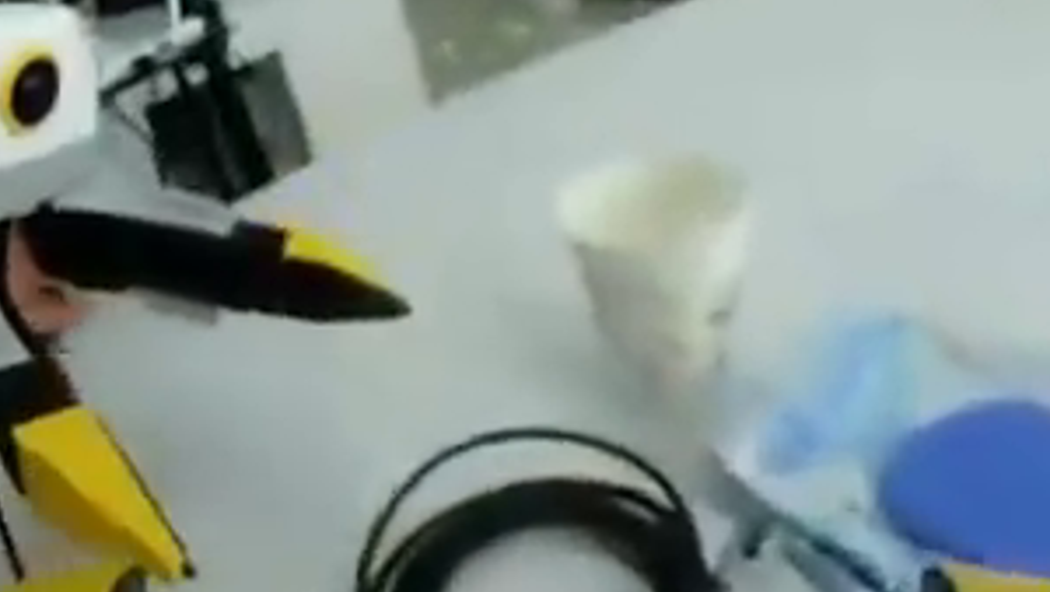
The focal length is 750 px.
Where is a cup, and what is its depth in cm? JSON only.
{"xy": [673, 208], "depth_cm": 28.6}
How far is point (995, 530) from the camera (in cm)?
18.3
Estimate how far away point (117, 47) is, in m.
0.590
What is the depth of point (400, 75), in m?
2.076
